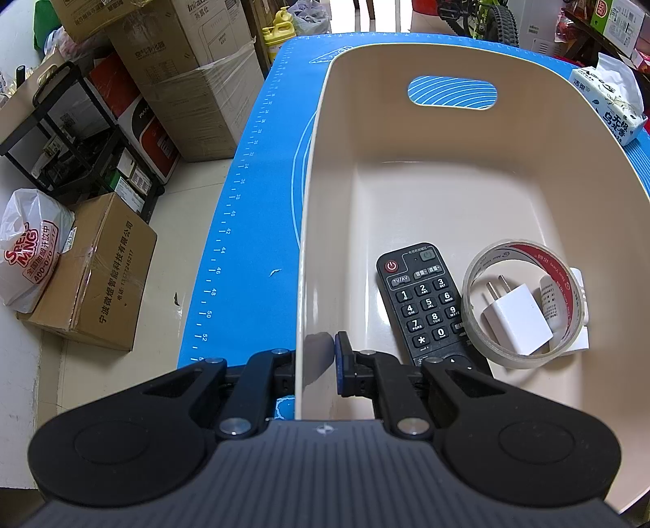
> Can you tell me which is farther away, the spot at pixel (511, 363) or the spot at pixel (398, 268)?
The spot at pixel (398, 268)
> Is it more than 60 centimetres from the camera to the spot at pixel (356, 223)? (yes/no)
No
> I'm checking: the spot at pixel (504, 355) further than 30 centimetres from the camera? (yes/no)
No
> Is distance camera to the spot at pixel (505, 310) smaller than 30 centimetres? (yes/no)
Yes
